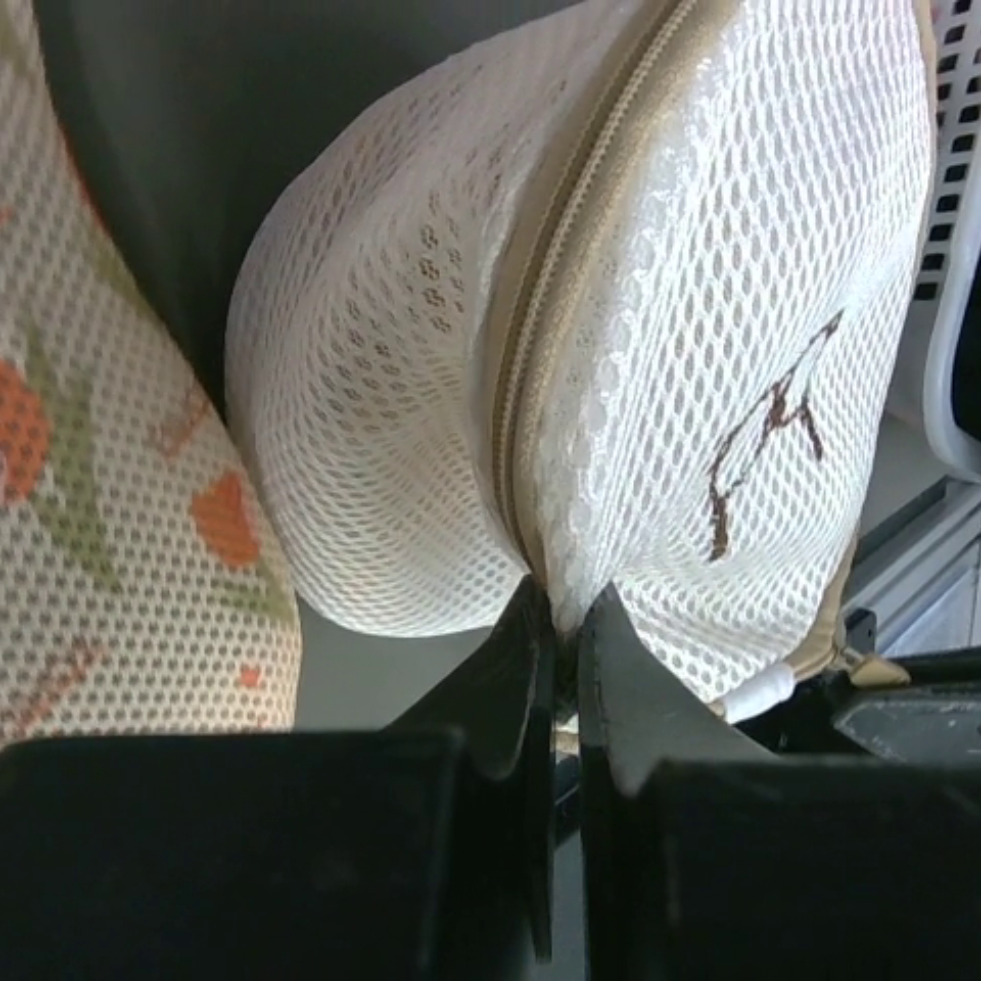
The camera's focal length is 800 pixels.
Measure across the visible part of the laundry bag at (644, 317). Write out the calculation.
Real size ≈ 13.8 cm
Endpoints: (257, 239), (892, 367)
Apparent size = √((892 − 257)² + (367 − 239)²) = 648 px
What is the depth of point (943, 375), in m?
0.268
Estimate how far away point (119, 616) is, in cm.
15.3
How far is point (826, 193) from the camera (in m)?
0.124
